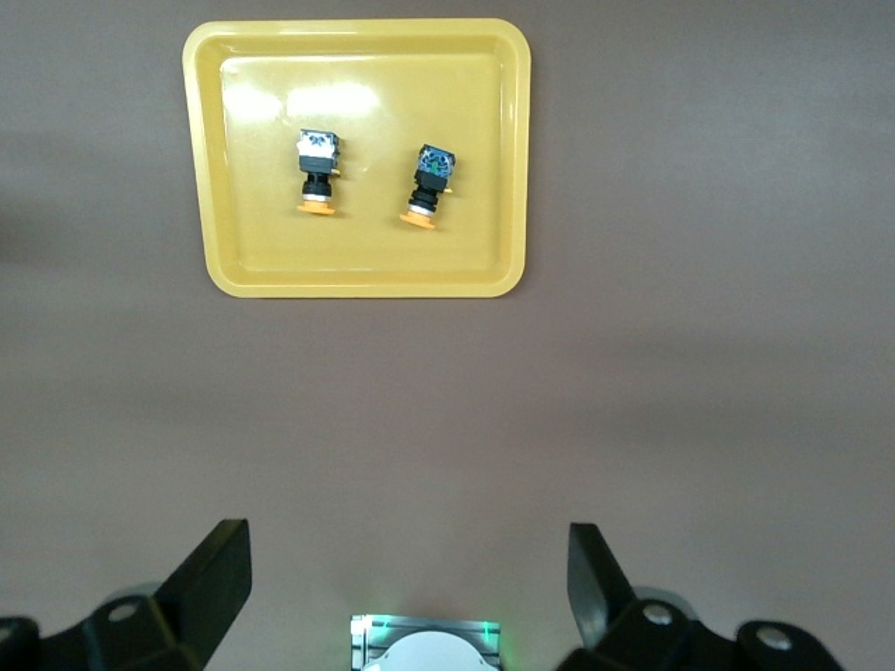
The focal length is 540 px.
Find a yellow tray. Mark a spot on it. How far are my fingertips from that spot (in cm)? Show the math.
Where the fingertips would meet: pixel (415, 534), depth ≈ 16.4 cm
Yellow tray: pixel (396, 87), depth ≈ 54.6 cm
Ahead = object depth − fingertip depth = 54.6 − 16.4 = 38.2 cm
Right of the fingertips ≈ -4.5 cm
Down from the fingertips ≈ -31.3 cm
Distance = √(ahead² + right² + down²) = √(38.2² + (-4.5)² + (-31.3)²) = 49.6 cm
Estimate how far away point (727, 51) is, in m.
0.530
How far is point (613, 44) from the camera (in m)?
0.531
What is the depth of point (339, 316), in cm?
60.6
